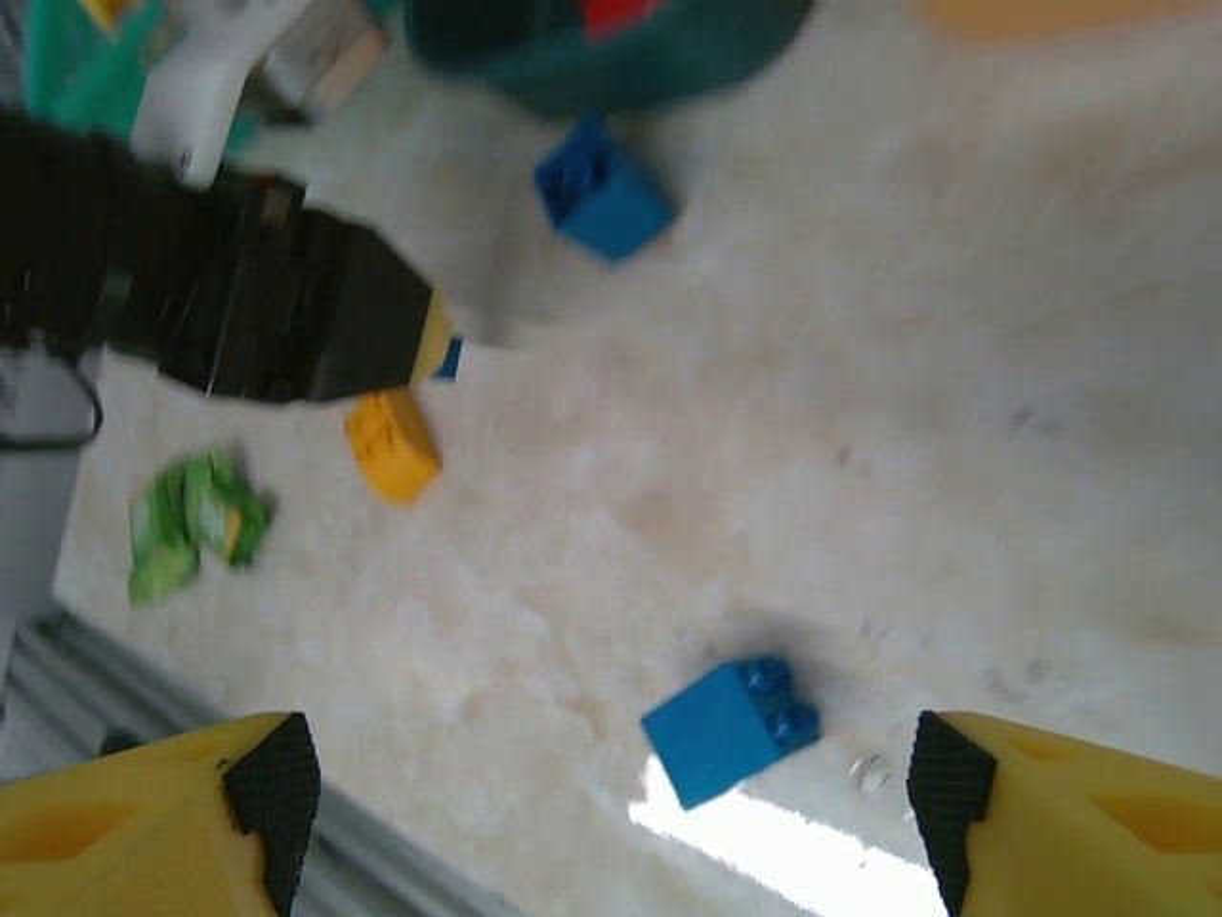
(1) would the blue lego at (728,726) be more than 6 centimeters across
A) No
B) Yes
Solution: A)
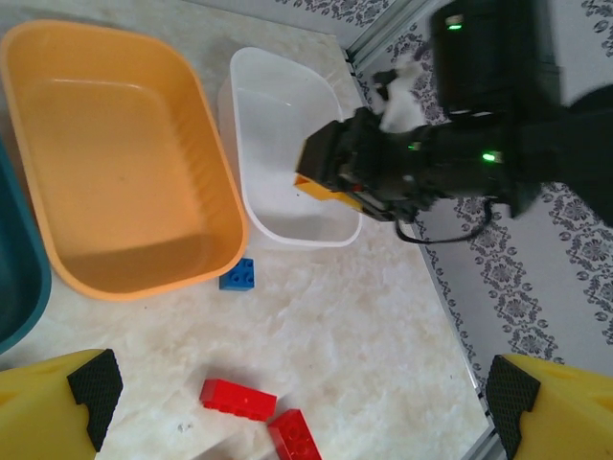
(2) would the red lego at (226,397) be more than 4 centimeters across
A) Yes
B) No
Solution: B)
